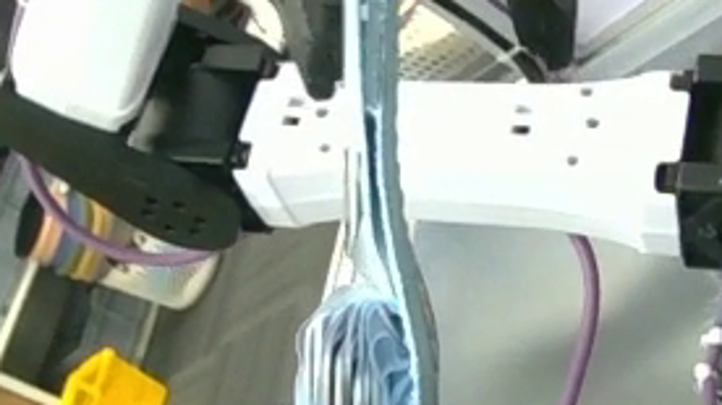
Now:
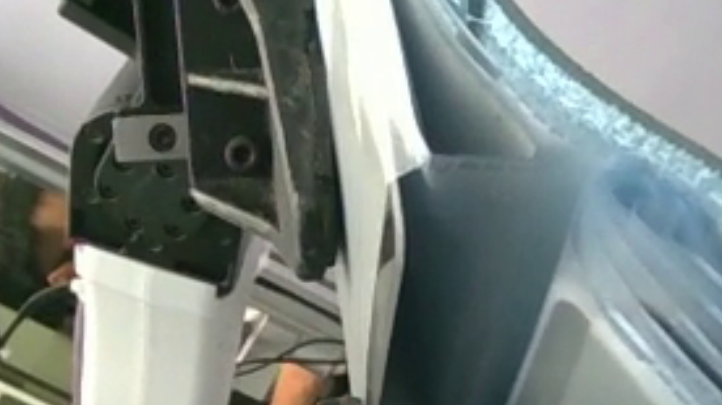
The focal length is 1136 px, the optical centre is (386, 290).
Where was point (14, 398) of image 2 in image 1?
out of view
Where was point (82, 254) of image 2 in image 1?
out of view
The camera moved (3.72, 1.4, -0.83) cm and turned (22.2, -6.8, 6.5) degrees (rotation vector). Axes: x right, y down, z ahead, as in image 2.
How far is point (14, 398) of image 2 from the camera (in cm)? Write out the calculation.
In image 1: out of view, so can't triangulate
Depth ~ 441.4 cm
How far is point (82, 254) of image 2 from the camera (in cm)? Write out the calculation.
In image 1: out of view, so can't triangulate
Depth ~ 36.8 cm
